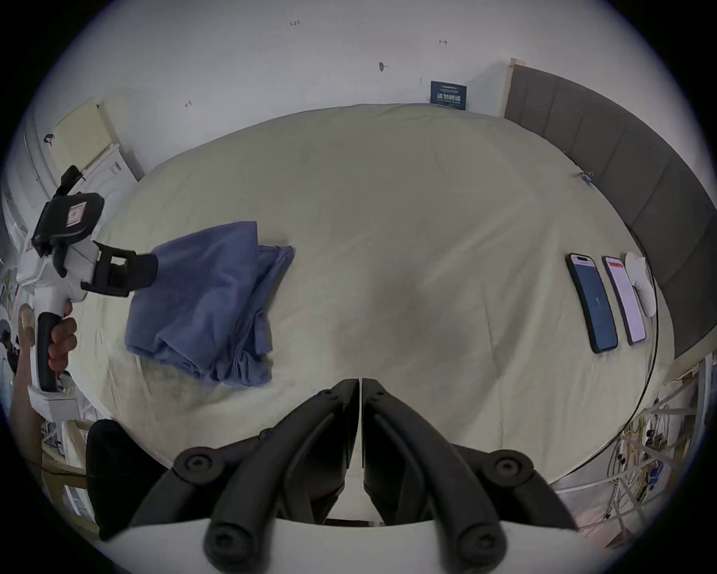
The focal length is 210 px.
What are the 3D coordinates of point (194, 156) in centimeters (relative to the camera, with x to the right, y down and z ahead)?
(-71.1, -56.6, 62.0)

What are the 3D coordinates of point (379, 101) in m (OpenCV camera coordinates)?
(0.094, -0.836, 0.714)

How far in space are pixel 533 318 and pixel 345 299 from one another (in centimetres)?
20.5

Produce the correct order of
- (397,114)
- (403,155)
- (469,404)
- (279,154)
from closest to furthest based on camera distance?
(469,404) < (403,155) < (279,154) < (397,114)

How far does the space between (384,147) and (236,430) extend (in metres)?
0.507

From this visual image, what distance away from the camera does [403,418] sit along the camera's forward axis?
0.067 metres

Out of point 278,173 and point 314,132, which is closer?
point 278,173

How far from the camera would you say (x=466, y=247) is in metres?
0.229

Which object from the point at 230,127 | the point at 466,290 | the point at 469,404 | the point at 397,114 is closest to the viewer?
the point at 469,404

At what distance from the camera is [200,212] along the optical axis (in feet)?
1.061

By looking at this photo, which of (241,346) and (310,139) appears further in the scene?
(310,139)

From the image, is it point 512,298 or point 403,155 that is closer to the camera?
point 512,298

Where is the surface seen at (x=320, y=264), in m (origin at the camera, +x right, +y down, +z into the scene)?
(-0.042, -0.025, 0.233)

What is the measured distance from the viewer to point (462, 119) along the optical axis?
510mm

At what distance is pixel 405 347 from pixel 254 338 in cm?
14.5

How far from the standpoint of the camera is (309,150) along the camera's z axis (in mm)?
402

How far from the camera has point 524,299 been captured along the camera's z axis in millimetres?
188

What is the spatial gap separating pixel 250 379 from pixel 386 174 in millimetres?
341

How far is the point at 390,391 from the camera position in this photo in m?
0.162

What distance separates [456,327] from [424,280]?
57mm

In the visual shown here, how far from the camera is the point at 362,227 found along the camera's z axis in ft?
0.841

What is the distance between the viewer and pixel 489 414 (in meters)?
0.140
